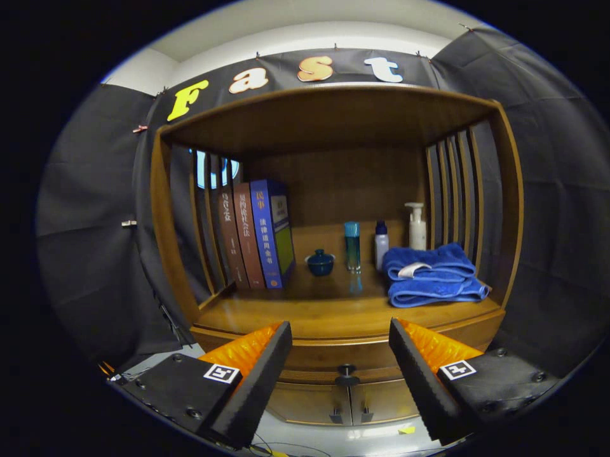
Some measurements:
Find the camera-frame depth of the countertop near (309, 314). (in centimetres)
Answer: Looks like 32.2 cm.
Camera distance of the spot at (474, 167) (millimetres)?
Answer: Depth: 271 mm.
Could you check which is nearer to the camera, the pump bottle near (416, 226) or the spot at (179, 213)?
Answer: Closer: the pump bottle near (416, 226)
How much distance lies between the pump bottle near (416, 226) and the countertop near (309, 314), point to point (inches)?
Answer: 13.5 in
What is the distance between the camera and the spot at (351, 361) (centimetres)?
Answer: About 23.3 cm from the camera.
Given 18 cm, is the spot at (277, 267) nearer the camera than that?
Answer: No.
